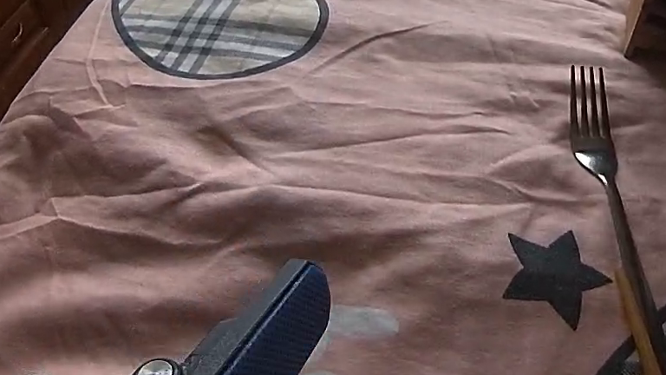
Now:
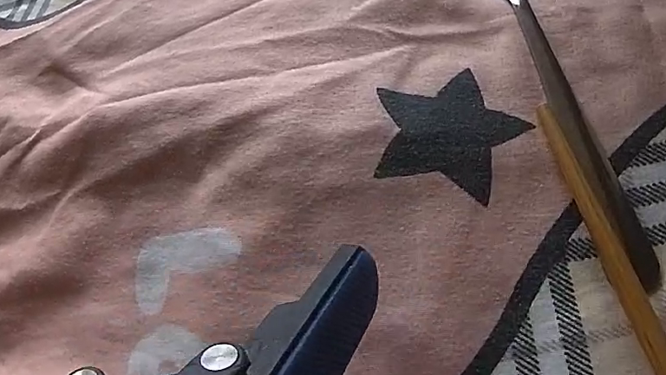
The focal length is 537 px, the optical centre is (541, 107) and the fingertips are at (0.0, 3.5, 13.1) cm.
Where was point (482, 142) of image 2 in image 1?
[577, 287]
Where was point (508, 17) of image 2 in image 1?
[601, 196]
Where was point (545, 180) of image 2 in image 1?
[615, 319]
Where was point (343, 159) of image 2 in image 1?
[482, 280]
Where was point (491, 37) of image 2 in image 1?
[588, 209]
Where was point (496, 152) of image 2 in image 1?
[585, 295]
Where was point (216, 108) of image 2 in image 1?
[383, 218]
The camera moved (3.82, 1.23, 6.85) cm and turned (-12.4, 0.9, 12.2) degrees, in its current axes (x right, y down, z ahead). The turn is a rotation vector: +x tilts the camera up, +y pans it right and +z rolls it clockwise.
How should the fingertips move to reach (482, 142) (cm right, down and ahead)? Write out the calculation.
Same point in image 1: (577, 287)
Lens distortion: small
Corrected for the turn = (577, 287) rotated by (12.4, -0.9, -12.2) degrees = (591, 155)
Shift in x = 591 − 482 = 109 px
Pixels from centre = 591 − 541 = 50 px
Depth = (focal length × move right − pixels from centre × move ahead) ÷ shift = (537 × 3.82 − 50 × 6.85) ÷ 109 = (2051.34 − 342.5) ÷ 109 = 1708.84 ÷ 109 = 15.7 cm
Right of the camera = (x − centre x) × depth ÷ focal length = (482 − 541) × 15.7 ÷ 537 = -1.7 cm
Down from the camera = (y − centre y) × depth ÷ focal length = (142 − 107) × 15.7 ÷ 537 = 1.0 cm
Offset = (right, down, depth) − fingertips = (-1.7, 1.0, 15.7) − (0.0, 3.5, 13.1) = (-1.7, -2.5, 2.6) cm
Would the fingertips close on that exact spot? no
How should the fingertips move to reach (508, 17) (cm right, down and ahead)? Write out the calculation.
Same point in image 1: (601, 196)
Lens distortion: small
Corrected for the turn = (601, 196) rotated by (12.4, -0.9, -12.2) degrees = (597, 66)
Shift in x = 597 − 508 = 89 px
Pixels from centre = 597 − 541 = 56 px
Depth = (focal length × move right − pixels from centre × move ahead) ÷ shift = (537 × 3.82 − 56 × 6.85) ÷ 89 = (2051.34 − 383.6) ÷ 89 = 1667.74 ÷ 89 = 18.7 cm
Right of the camera = (x − centre x) × depth ÷ focal length = (508 − 541) × 18.7 ÷ 537 = -1.1 cm
Down from the camera = (y − centre y) × depth ÷ focal length = (17 − 107) × 18.7 ÷ 537 = -3.1 cm
Offset = (right, down, depth) − fingertips = (-1.1, -3.1, 18.7) − (0.0, 3.5, 13.1) = (-1.1, -6.6, 5.6) cm
Would the fingertips close on that exact spot? no
